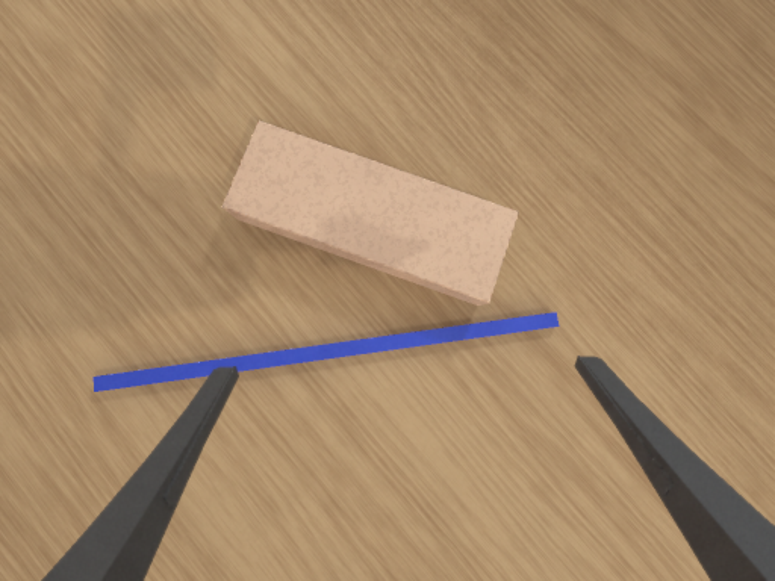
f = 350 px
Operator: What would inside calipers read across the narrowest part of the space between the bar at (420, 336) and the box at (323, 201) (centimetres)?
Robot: 1.0
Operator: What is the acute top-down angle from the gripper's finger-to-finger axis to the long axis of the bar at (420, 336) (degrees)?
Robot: 6
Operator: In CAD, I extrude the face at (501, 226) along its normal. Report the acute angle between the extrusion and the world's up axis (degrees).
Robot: 0
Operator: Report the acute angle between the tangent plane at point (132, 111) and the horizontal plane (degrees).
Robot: 0
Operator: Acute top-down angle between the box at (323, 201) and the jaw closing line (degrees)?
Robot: 21
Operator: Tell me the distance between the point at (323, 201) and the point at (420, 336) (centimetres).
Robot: 9.3
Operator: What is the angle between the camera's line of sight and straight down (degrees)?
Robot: 6
